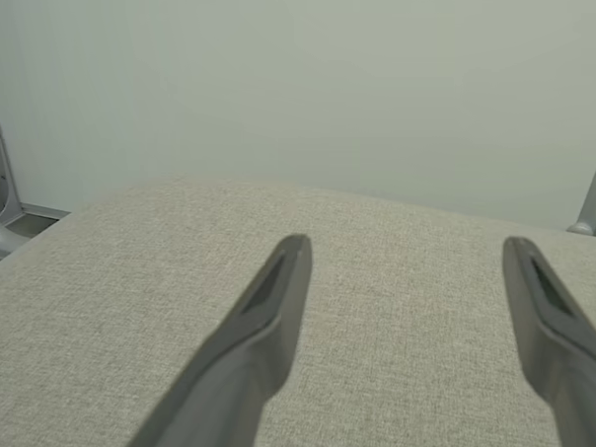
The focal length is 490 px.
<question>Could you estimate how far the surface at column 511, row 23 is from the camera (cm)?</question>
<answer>57.8 cm.</answer>
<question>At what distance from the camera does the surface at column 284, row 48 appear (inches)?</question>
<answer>27.1 in.</answer>
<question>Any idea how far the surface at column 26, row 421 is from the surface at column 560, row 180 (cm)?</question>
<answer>66.8 cm.</answer>
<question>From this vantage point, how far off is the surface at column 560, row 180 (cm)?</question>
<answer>64.9 cm.</answer>
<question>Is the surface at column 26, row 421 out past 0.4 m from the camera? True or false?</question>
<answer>False.</answer>
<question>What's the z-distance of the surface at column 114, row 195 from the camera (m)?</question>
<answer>0.461 m.</answer>
